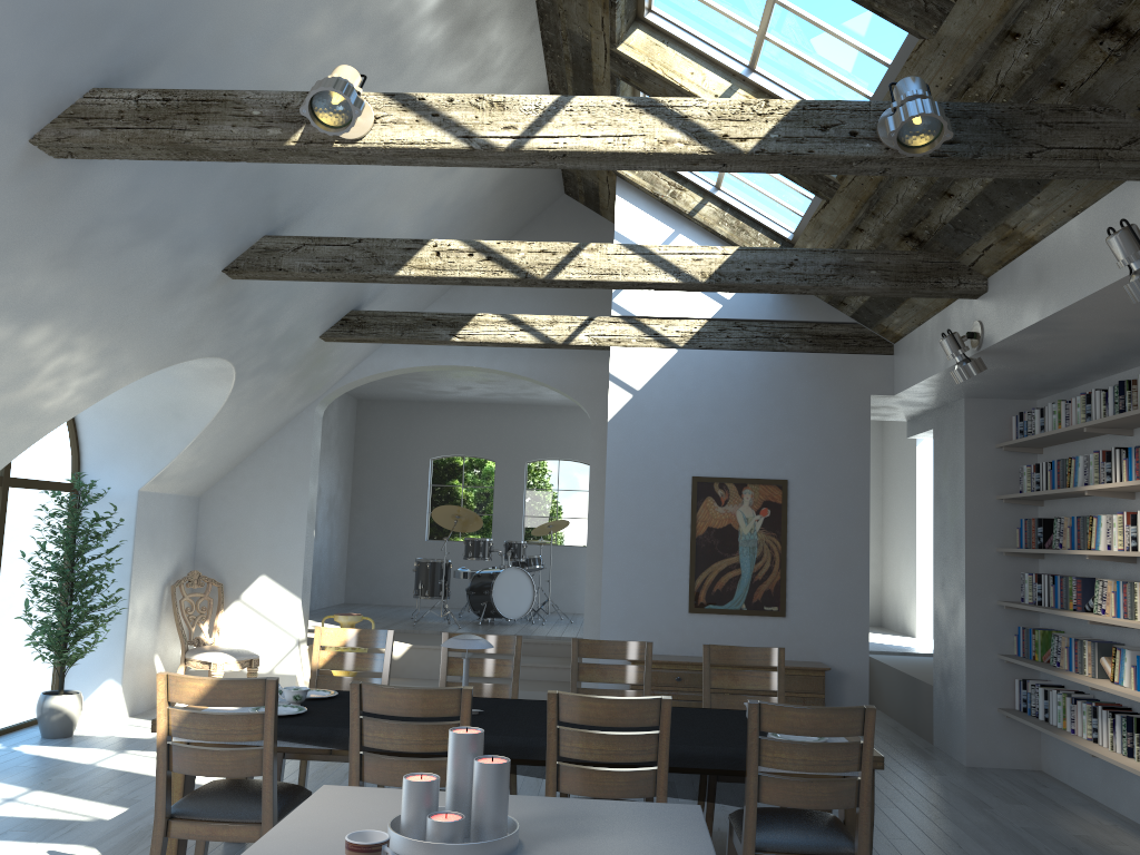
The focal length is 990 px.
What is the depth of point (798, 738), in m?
4.285
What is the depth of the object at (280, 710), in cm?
442.8
